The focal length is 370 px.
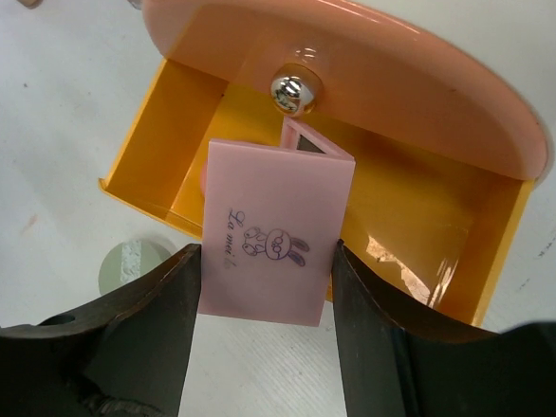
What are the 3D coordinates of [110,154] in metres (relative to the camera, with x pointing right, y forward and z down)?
(-0.197, 0.439, -0.063)

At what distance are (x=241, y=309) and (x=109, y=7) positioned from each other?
491 millimetres

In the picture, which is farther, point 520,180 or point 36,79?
point 36,79

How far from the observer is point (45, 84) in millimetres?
486

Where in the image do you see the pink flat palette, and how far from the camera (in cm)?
(282, 216), 13.7 cm

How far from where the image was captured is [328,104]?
0.587ft

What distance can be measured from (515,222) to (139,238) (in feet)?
1.173

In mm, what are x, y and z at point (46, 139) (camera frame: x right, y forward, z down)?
(-291, 469, -87)

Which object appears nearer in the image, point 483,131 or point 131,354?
point 131,354

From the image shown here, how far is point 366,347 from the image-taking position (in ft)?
0.290

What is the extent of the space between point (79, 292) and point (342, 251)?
385mm

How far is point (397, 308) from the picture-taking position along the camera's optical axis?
8.3cm

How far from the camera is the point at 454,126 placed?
147 millimetres

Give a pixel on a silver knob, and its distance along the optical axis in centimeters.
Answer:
(291,88), 15.7 centimeters

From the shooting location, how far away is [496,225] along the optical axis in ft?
0.595

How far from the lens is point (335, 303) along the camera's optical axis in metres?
0.138

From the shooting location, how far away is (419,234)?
0.241 meters

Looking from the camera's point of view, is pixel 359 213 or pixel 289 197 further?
pixel 359 213

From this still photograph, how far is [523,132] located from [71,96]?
1.640 feet
